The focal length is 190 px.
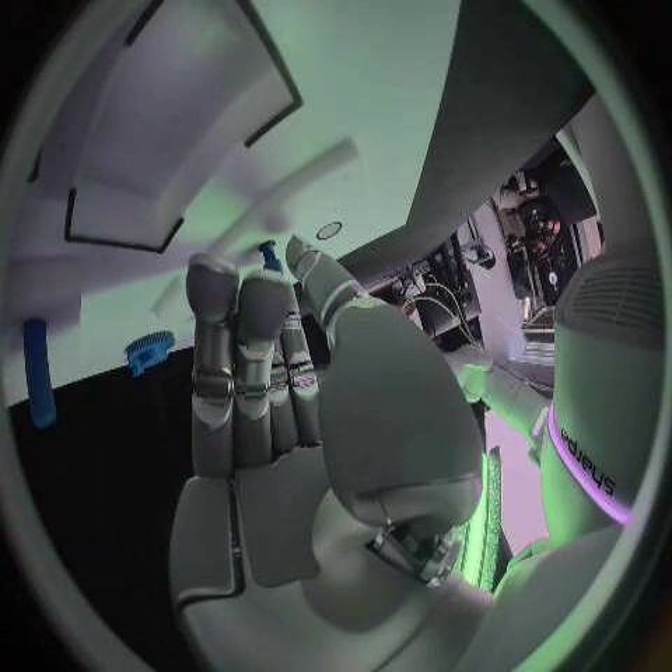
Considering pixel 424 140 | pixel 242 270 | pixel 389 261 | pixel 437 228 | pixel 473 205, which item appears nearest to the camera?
pixel 424 140

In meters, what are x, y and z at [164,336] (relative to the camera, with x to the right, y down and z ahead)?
(-0.188, 0.001, 0.163)

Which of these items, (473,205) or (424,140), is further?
(473,205)

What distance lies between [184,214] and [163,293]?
0.302ft

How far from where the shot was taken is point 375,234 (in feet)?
0.70

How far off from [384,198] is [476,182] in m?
0.14

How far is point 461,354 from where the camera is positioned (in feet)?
1.44

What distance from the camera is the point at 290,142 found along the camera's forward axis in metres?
0.06

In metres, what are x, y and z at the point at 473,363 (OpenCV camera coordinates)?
(0.378, 0.059, 0.411)

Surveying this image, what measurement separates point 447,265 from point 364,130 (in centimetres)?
61.4

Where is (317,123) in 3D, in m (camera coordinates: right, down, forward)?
(-0.006, -0.068, 0.058)

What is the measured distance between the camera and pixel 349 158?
83 millimetres

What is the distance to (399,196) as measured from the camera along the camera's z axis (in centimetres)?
14.4

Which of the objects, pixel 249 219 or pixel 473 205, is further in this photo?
pixel 473 205

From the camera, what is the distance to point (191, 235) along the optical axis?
0.08m

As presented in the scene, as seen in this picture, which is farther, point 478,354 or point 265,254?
point 478,354

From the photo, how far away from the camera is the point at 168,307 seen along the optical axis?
0.13m

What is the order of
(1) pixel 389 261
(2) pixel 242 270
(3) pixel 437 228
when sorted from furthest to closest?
(1) pixel 389 261
(3) pixel 437 228
(2) pixel 242 270

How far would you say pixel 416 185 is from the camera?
13.5cm

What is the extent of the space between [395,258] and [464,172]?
0.28 meters

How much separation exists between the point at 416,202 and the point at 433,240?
0.26 meters

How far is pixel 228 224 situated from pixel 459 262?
71.8 cm

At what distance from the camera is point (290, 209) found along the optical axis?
10.1 cm
